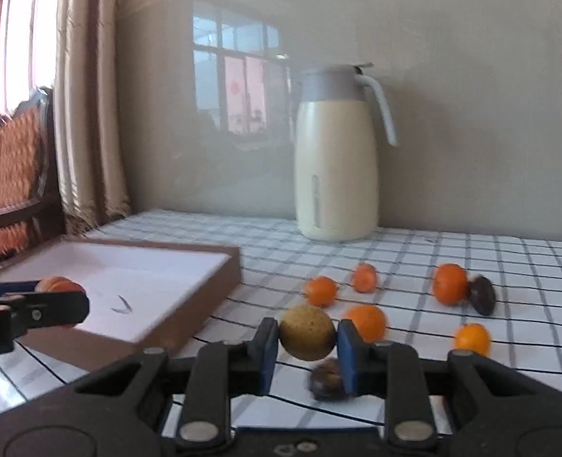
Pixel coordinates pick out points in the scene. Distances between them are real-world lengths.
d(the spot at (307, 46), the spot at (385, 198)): 0.32 m
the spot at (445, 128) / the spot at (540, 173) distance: 0.18 m
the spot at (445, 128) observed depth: 0.56 m
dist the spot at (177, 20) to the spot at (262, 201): 0.50 m
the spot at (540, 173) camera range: 0.49 m
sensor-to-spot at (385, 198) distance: 0.64 m
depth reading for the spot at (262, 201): 0.76 m
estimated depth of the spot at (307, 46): 0.63 m
